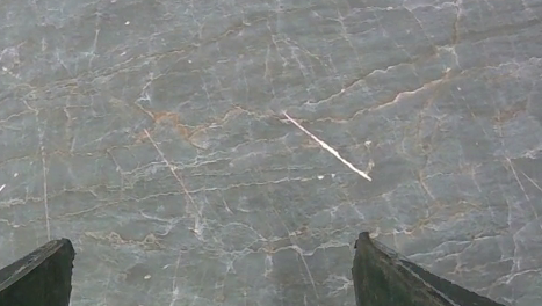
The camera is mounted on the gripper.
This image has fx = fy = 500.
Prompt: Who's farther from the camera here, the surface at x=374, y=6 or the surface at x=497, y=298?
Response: The surface at x=374, y=6

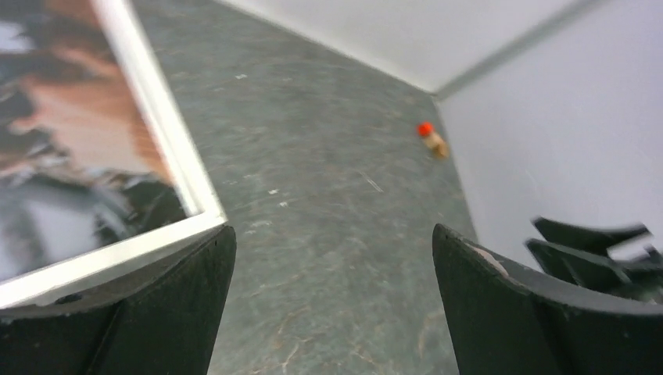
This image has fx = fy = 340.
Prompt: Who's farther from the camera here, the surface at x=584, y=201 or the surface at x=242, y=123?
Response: The surface at x=584, y=201

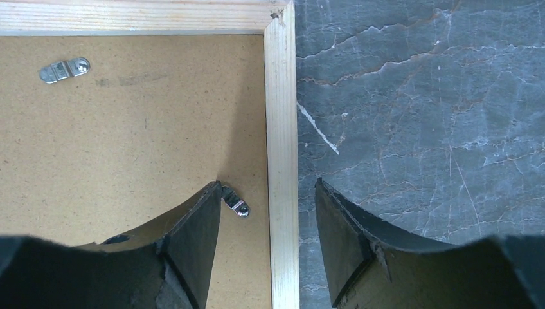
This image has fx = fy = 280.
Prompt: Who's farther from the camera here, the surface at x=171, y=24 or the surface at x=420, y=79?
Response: The surface at x=420, y=79

